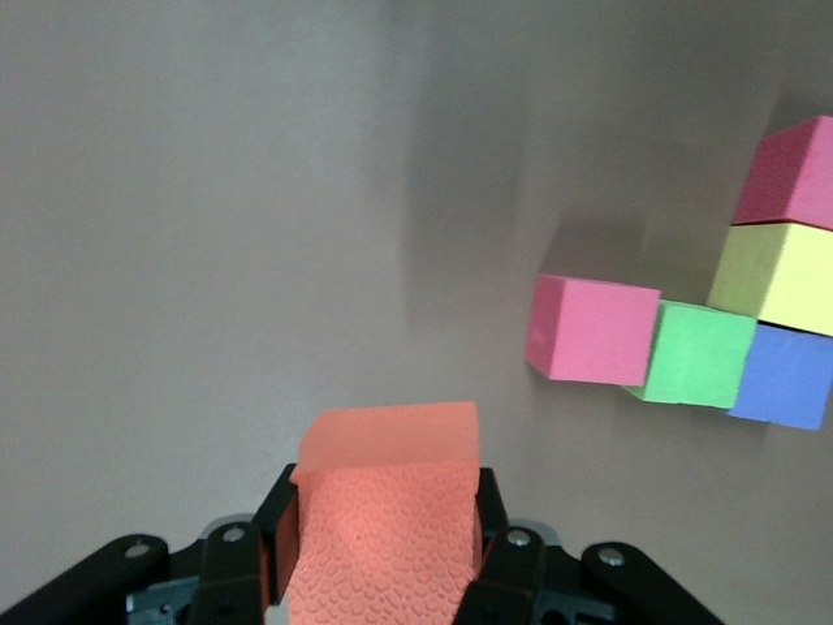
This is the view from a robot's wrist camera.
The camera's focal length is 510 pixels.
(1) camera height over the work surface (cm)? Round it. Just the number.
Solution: 34
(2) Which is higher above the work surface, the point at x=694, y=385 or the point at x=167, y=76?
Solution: point at x=694, y=385
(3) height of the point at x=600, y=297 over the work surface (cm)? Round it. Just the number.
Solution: 6
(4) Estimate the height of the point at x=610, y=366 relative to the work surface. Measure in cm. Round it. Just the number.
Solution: 6
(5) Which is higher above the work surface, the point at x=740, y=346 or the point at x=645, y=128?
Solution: point at x=740, y=346
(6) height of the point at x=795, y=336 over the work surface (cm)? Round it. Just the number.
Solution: 6
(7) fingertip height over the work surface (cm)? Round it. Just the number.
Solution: 19
